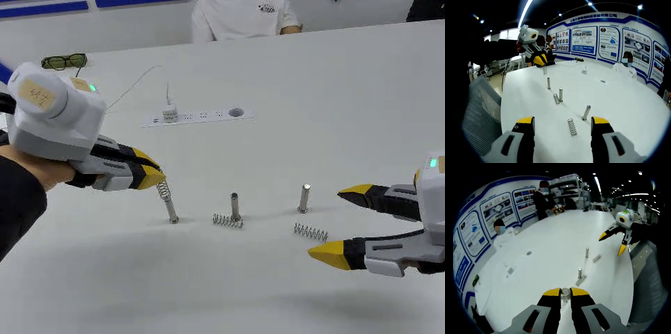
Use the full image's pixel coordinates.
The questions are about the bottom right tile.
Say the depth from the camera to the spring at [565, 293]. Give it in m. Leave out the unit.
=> 0.108
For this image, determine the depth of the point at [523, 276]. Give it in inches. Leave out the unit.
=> 11.8
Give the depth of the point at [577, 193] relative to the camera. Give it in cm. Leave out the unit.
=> 156.9
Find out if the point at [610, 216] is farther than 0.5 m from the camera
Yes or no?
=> yes
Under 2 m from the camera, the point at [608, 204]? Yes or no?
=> no
